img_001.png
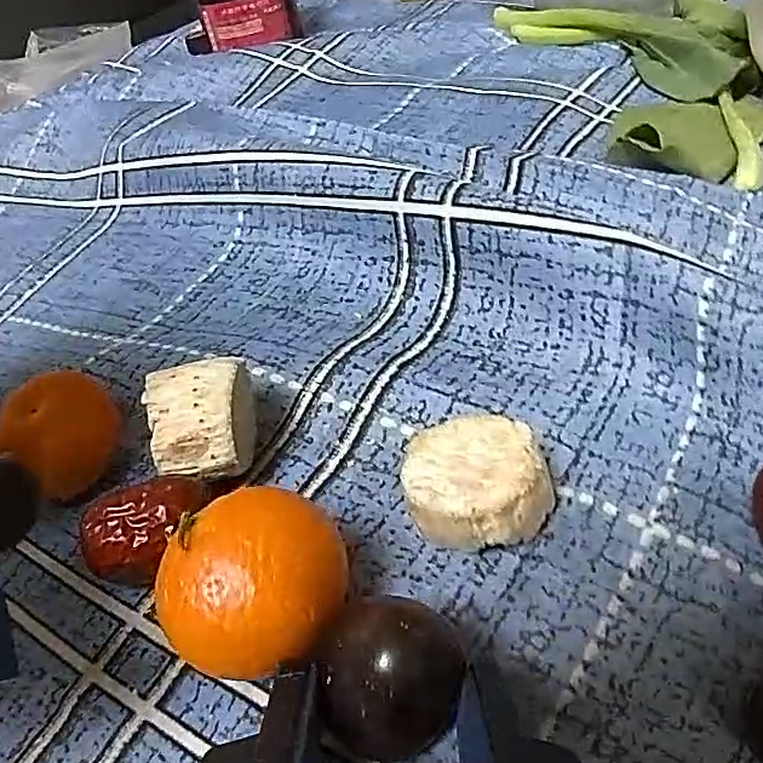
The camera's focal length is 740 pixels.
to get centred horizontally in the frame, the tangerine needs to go right.
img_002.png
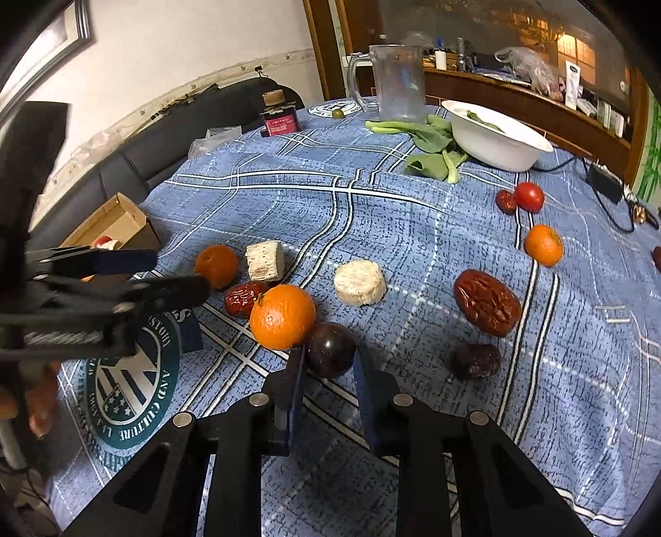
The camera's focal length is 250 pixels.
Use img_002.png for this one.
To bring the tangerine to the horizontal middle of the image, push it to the right.
